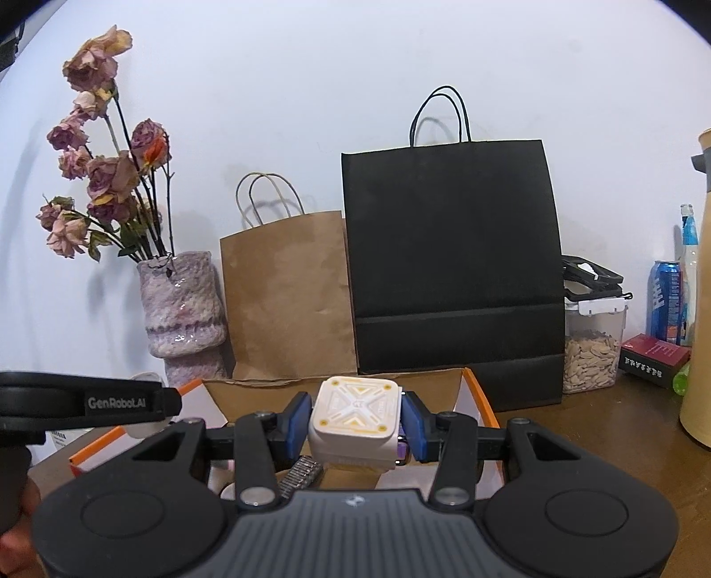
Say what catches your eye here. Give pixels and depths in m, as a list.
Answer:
- white block (355, 416): 0.123 m

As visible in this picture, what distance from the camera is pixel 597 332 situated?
342 millimetres

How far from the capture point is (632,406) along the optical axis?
11.31 inches

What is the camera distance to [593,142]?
0.377m

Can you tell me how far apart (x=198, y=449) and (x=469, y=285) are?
33.1 cm

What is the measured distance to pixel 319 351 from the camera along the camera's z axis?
428mm

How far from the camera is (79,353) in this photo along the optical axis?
0.636 metres

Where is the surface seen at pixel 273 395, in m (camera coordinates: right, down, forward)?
(-0.100, 0.087, 0.377)

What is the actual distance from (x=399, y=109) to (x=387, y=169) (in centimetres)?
16.3

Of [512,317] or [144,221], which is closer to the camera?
[512,317]

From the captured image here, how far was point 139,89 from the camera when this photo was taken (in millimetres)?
473

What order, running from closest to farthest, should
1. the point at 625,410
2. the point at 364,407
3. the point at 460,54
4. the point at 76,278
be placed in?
the point at 364,407 < the point at 625,410 < the point at 460,54 < the point at 76,278

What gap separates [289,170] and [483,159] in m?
0.291

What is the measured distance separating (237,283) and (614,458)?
523 mm

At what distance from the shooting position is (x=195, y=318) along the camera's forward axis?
0.431 metres

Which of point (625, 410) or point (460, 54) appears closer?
point (625, 410)

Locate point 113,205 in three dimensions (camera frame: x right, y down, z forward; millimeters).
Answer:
(-314, -150, 322)

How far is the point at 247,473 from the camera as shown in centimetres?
6.4
